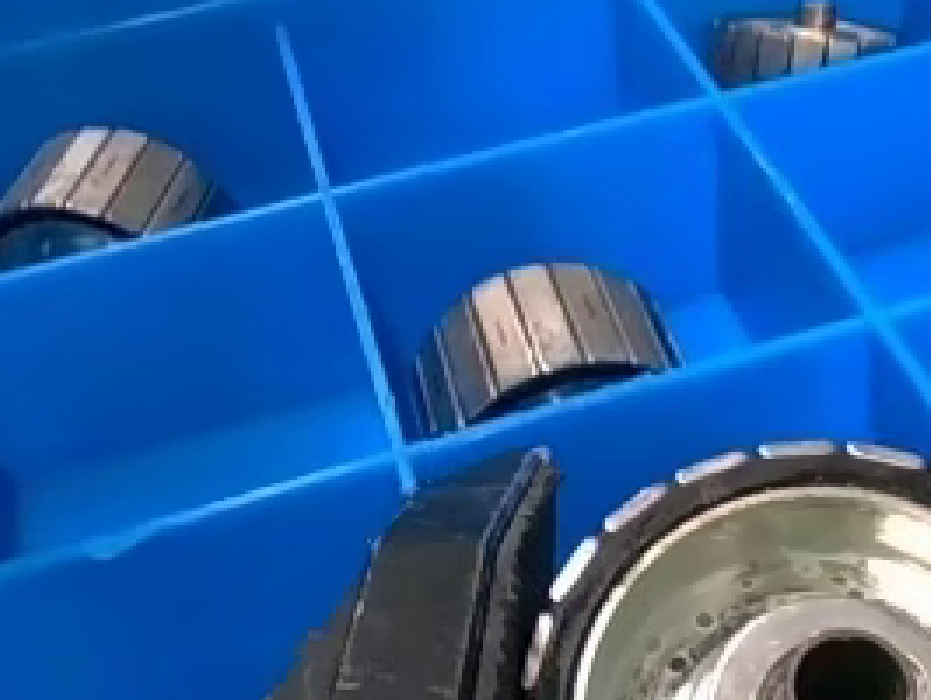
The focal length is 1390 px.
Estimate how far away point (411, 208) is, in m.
0.176
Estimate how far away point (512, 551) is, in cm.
8.7
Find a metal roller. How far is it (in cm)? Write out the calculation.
Location: (547, 330)
Edge pixels: (419, 368), (652, 301)
Apparent size = √((652 − 419)² + (368 − 301)²) = 242 px
True size ≈ 2.9 cm
Distance from the camera = focal length × true size ÷ apparent size = 1390 × 2.9 ÷ 242 = 16.7 cm
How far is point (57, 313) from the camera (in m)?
0.169
